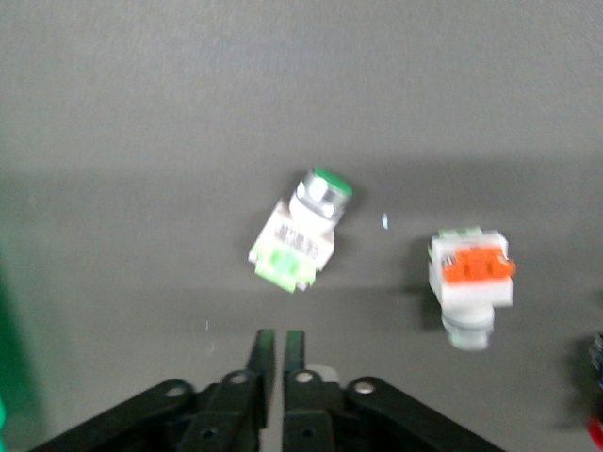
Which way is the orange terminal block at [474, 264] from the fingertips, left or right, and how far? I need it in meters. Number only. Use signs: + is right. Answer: +0.098
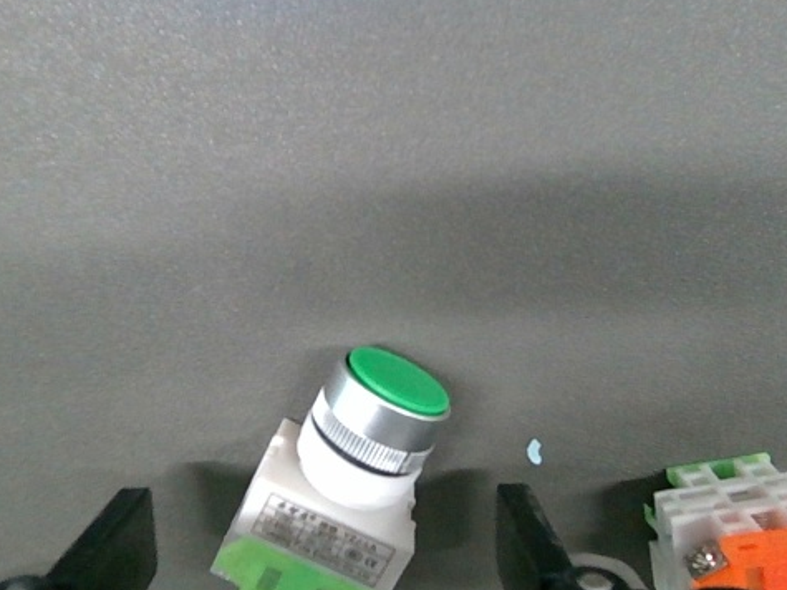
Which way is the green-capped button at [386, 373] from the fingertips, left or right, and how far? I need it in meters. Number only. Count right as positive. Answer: +0.014
